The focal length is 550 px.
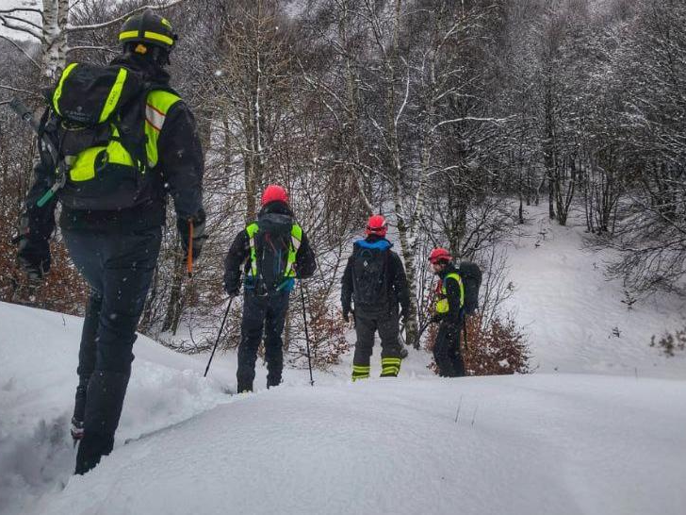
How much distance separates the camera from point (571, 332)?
4.47ft

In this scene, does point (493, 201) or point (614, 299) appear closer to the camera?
point (614, 299)

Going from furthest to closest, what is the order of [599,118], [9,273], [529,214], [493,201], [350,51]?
1. [350,51]
2. [493,201]
3. [9,273]
4. [529,214]
5. [599,118]

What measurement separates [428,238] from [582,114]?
12.5 m

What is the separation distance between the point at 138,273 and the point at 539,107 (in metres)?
3.14

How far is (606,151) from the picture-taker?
1.31 metres

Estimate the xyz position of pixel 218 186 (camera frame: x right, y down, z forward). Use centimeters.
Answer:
(-268, -154, 1207)

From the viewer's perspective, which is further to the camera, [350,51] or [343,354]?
[350,51]

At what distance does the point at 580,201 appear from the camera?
1.38 m

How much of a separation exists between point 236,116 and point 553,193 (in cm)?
1152

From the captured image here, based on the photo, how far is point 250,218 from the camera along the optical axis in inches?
420

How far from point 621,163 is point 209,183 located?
1152cm

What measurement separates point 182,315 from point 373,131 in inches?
293

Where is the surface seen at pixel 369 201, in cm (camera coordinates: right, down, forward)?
(62, -127, 1254)

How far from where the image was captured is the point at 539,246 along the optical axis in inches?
82.1

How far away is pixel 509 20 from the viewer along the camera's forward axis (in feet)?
47.9

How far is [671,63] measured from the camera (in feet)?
3.51

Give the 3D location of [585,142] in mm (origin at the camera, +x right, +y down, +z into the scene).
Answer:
(671, -316, 1497)

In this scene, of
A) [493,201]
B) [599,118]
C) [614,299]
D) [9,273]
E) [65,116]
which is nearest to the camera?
[614,299]

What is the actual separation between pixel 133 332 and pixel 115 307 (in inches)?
5.9

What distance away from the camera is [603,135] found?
1309mm

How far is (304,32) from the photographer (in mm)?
16726

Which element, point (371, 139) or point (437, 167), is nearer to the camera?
point (437, 167)
